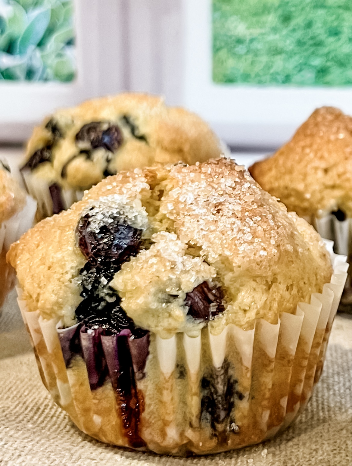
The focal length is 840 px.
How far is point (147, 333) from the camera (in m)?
0.177
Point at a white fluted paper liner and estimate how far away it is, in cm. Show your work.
Pixel: (202, 379)
Edge pixels: (58, 403), (323, 358)
Size in the image = sqrt((323 - 58)^2 + (403 - 358)^2) = 269 px
Physical size: about 5.9 cm
Distance from the camera = focal length * physical size / size in the image = 840 * 5.9 / 269 = 18.4 cm
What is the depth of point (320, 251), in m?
0.204
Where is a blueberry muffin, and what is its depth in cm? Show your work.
Pixel: (177, 307)
Edge pixels: (21, 286), (328, 328)
Size in the image = sqrt((328 - 21)^2 + (328 - 286)^2) = 310 px
Physical size: about 6.8 cm
Distance from the camera = focal length * physical size / size in the image = 840 * 6.8 / 310 = 18.4 cm
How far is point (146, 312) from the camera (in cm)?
17.6
